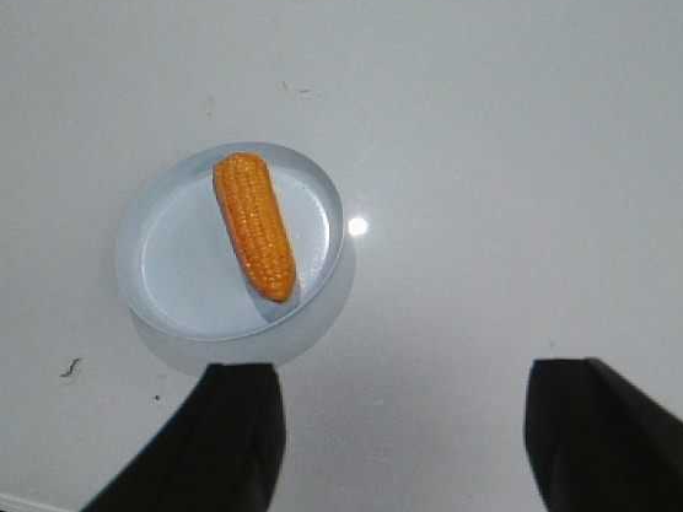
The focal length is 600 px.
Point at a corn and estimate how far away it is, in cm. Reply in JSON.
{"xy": [241, 177], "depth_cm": 47.7}
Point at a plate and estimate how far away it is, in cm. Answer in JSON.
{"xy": [181, 279], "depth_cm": 48.6}
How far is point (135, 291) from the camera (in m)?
0.477
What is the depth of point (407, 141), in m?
0.540
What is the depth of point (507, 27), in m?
0.602
